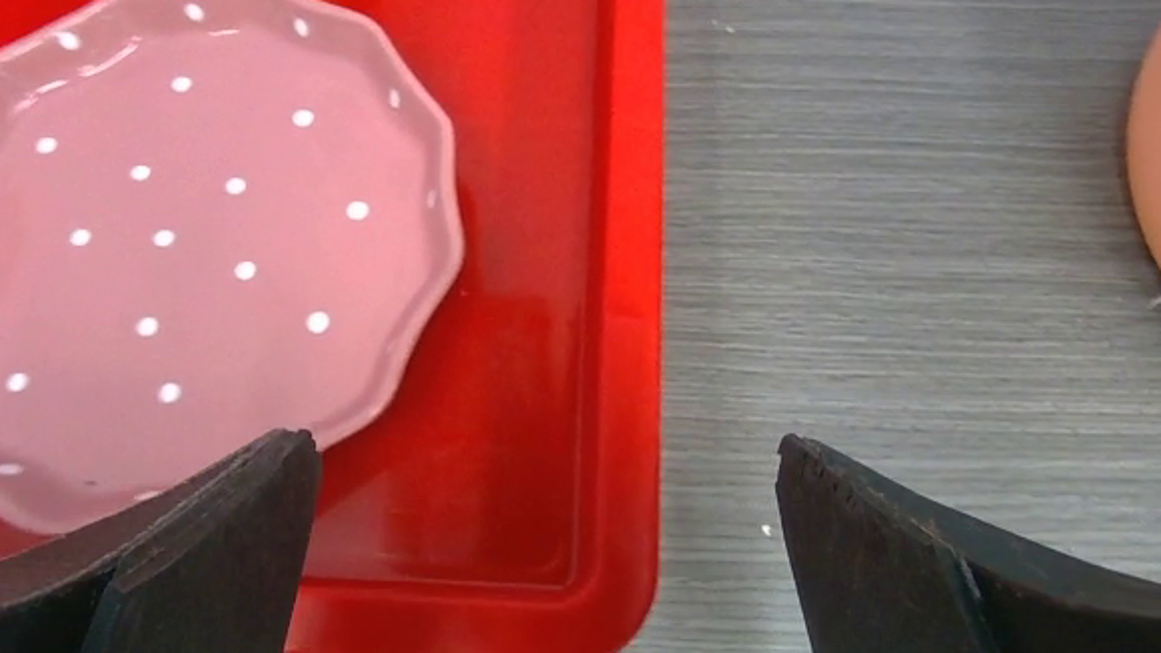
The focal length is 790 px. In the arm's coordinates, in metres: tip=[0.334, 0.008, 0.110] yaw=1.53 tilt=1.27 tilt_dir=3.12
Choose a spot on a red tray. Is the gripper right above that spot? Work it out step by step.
Red tray: at (488, 528)
Spot straight below the gripper: (571, 539)
Offset right in the image: about -0.024 m
Offset up in the image: about 0.004 m
Image right, in the arm's axes = (cos(yaw), sin(yaw)) = (cos(1.53), sin(1.53)) = (0.041, 0.999)
Image up, in the arm's axes = (-sin(yaw), cos(yaw)) = (-0.999, 0.041)
Move = offset right * image right + offset up * image up = -0.024 * (0.041, 0.999) + 0.004 * (-0.999, 0.041) = (-0.005, -0.024) m
New position = tip + move = (0.334, 0.008) + (-0.005, -0.024) = (0.329, -0.016) m
Distance to move = sqrt((-0.005)^2 + (-0.024)^2) = 0.025 m
Lined up (within 0.02 m)? 0.025 >= 0.02, so no
